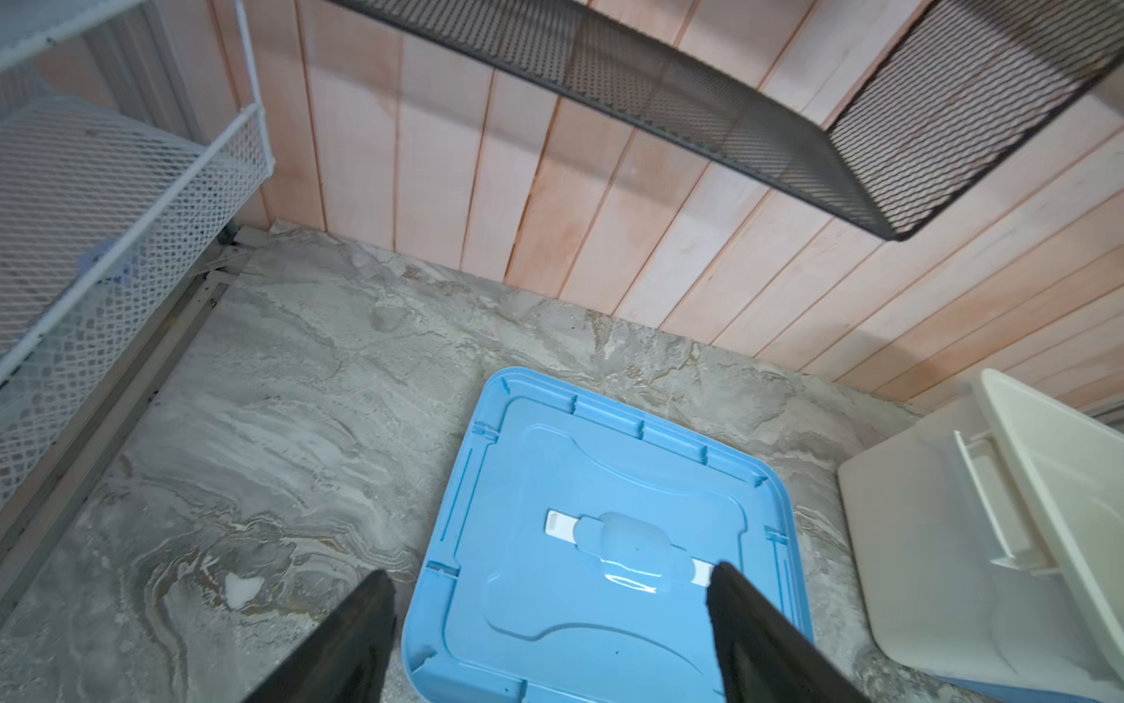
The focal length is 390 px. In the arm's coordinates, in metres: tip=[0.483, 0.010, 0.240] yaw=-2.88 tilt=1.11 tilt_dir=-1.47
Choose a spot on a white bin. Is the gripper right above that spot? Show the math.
White bin: pixel (985, 501)
Where the gripper would land: (446, 639)
Error right in the picture ≈ 0.365 m
Error up in the picture ≈ 0.073 m
Picture right, in the arm's axes = (cos(yaw), sin(yaw)) = (cos(-2.88), sin(-2.88)) = (-0.966, -0.259)
Picture up, in the arm's axes = (-sin(yaw), cos(yaw)) = (0.259, -0.966)
Move = error right * picture right + error up * picture up = 0.365 * (-0.966, -0.259) + 0.073 * (0.259, -0.966) = (-0.334, -0.165) m
Target = tip + move = (0.483, 0.010) + (-0.334, -0.165) = (0.149, -0.155) m
Distance to move = sqrt((-0.334)^2 + (-0.165)^2) = 0.373 m
Lined up (within 0.02 m)? 0.373 >= 0.02, so no
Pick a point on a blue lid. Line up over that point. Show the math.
Blue lid: pixel (595, 506)
Where the gripper would land: (446, 639)
Error right in the picture ≈ 0.117 m
Error up in the picture ≈ 0.092 m
Picture right, in the arm's axes = (cos(yaw), sin(yaw)) = (cos(-2.88), sin(-2.88)) = (-0.966, -0.259)
Picture up, in the arm's axes = (-sin(yaw), cos(yaw)) = (0.259, -0.966)
Move = error right * picture right + error up * picture up = 0.117 * (-0.966, -0.259) + 0.092 * (0.259, -0.966) = (-0.089, -0.119) m
Target = tip + move = (0.483, 0.010) + (-0.089, -0.119) = (0.394, -0.109) m
Distance to move = sqrt((-0.089)^2 + (-0.119)^2) = 0.149 m
Lined up already (within 0.02 m)? 0.149 >= 0.02, so no
